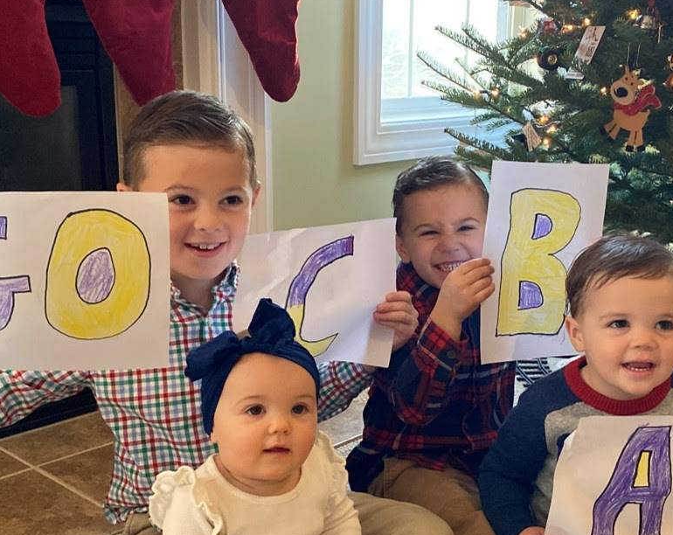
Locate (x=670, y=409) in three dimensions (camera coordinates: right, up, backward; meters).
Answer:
(0.41, -0.17, -1.05)

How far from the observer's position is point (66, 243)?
102 cm

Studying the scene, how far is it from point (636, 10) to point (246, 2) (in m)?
0.80

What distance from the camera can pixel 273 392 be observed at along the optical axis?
2.95 ft

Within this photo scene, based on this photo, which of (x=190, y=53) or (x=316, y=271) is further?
(x=190, y=53)

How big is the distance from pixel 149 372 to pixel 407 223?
436 millimetres

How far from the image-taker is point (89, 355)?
3.42 feet

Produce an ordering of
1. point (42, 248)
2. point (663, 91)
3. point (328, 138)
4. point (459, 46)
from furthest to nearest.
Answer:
point (459, 46), point (328, 138), point (663, 91), point (42, 248)

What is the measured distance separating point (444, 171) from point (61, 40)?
890 mm

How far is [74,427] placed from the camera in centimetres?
182

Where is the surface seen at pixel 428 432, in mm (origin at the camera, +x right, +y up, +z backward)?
(139, -247, -1289)

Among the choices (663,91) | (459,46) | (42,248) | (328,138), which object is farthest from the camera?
(459,46)

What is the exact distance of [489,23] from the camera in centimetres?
313

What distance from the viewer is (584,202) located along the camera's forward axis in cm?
119

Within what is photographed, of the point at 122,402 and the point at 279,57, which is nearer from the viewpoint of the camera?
the point at 122,402

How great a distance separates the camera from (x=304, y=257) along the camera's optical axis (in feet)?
3.77

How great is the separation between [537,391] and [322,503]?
324 millimetres

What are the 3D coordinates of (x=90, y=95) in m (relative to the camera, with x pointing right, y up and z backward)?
(-0.51, 0.35, -1.82)

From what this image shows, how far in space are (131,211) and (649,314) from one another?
621 millimetres

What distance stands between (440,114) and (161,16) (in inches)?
58.4

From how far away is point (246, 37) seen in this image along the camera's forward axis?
182 centimetres

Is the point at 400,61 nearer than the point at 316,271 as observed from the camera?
No

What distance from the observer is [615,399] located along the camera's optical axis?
1052 millimetres
